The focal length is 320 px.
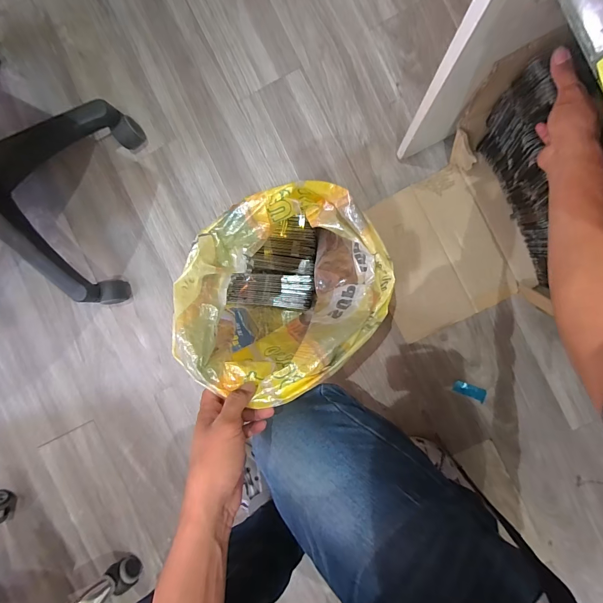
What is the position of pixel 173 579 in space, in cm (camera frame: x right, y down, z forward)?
(-10.5, 22.9, 26.7)

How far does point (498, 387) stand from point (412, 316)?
22.9 centimetres

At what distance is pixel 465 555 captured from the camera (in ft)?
1.115

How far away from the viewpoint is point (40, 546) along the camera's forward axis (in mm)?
728

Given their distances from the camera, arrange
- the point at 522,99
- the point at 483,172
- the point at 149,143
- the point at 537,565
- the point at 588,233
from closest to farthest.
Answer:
the point at 588,233 → the point at 537,565 → the point at 522,99 → the point at 483,172 → the point at 149,143

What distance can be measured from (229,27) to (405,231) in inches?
21.57

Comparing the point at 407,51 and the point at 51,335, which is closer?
the point at 407,51

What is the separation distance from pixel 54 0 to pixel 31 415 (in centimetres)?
87.2

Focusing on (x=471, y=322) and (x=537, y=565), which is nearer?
(x=537, y=565)

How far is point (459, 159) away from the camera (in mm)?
614

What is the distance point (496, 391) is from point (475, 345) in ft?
0.339

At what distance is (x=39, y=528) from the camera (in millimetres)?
722

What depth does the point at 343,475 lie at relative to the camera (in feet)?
1.317

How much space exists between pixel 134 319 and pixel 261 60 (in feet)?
1.983

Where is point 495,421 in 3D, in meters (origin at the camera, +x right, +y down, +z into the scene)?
(0.401, 0.248, 0.669)

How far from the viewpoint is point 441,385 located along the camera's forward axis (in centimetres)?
67.9

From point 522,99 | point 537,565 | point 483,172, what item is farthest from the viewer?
point 483,172

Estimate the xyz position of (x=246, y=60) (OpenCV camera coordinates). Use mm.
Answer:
(-113, -494, 664)

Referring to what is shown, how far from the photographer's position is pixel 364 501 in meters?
0.375

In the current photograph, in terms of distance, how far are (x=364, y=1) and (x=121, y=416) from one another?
100.2 cm

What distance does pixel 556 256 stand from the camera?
35.5 centimetres

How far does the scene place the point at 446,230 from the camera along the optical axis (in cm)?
65.1

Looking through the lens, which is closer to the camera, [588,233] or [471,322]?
[588,233]
